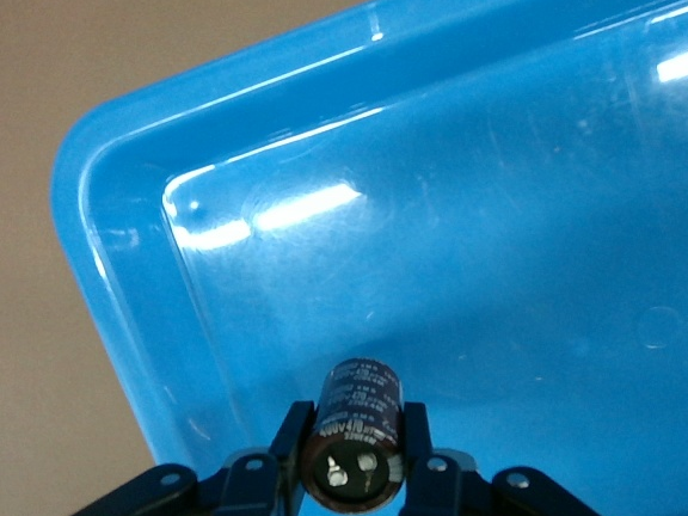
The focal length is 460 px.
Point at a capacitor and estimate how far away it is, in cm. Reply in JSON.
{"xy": [355, 419], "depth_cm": 12.1}
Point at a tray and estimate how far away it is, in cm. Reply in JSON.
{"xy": [539, 216], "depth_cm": 16.9}
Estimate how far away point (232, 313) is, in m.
0.188
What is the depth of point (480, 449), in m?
0.189
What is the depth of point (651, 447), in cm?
18.2
